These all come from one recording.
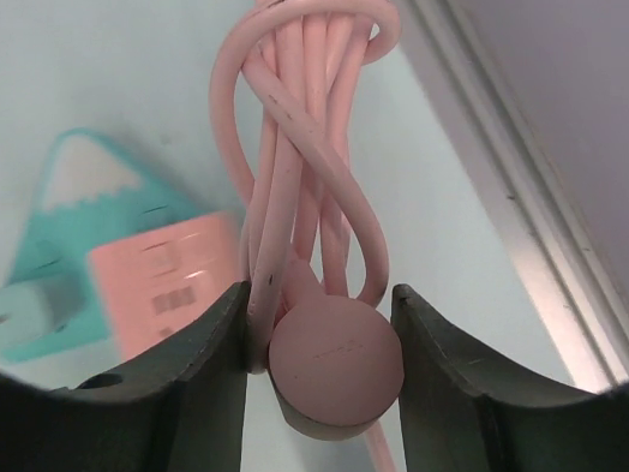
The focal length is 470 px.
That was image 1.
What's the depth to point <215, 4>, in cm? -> Estimated at 33.0 centimeters.
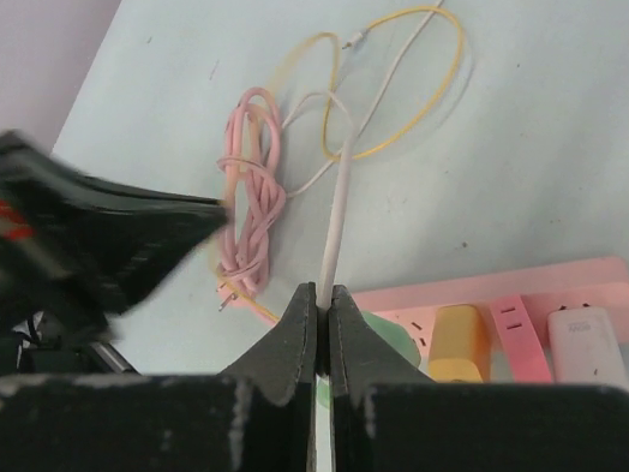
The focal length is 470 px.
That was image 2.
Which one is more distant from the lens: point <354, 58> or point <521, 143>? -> Point <354, 58> is further.
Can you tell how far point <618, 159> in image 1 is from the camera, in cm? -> Maybe 27.7 centimeters.
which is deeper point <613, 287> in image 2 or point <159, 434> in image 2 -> Looks like point <613, 287> in image 2.
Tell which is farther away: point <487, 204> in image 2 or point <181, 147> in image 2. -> It's point <181, 147> in image 2.
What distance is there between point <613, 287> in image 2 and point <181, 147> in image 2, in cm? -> Looks like 42.6 centimeters.
